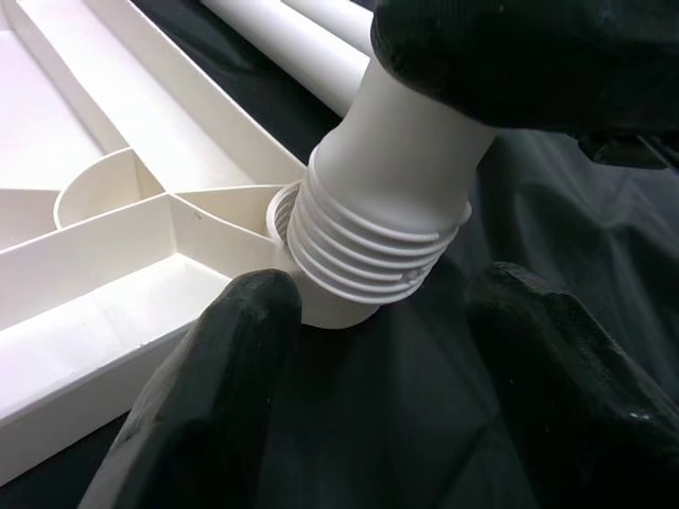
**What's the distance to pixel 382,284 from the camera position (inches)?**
~5.3 in.

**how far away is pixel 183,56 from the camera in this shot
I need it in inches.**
~9.7 in.

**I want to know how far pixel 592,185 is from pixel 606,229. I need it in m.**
~0.044 m.

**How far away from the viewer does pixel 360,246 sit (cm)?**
~12.4 cm.

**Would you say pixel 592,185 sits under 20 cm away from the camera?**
Nope.

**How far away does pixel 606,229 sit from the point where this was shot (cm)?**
~26.9 cm.

